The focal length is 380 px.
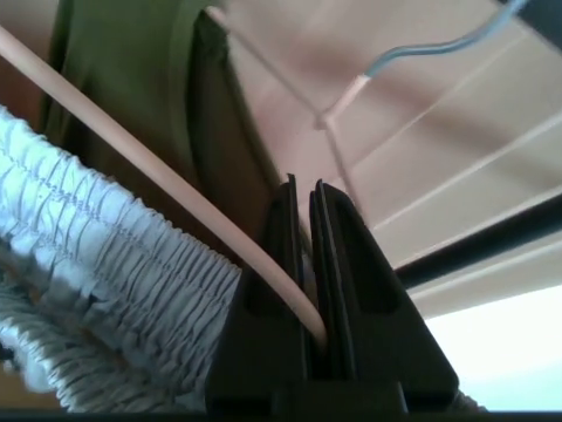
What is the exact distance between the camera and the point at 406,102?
0.408 m

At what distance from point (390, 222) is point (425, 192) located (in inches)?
4.21

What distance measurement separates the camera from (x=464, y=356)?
3.521ft

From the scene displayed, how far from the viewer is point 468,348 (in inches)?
42.13

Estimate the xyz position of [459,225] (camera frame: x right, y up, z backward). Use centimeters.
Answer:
(31.5, -2.6, -67.5)

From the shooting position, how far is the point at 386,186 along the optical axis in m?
0.559

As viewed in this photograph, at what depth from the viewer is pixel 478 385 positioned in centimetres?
102.2

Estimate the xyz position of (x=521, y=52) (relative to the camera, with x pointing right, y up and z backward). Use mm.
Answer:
(216, 142, -342)

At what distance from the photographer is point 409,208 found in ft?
2.020

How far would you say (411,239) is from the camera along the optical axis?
2.397ft

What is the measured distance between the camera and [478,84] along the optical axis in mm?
375

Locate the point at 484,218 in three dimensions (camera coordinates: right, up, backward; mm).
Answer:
(347, -13, -654)

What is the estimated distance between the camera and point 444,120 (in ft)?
1.385
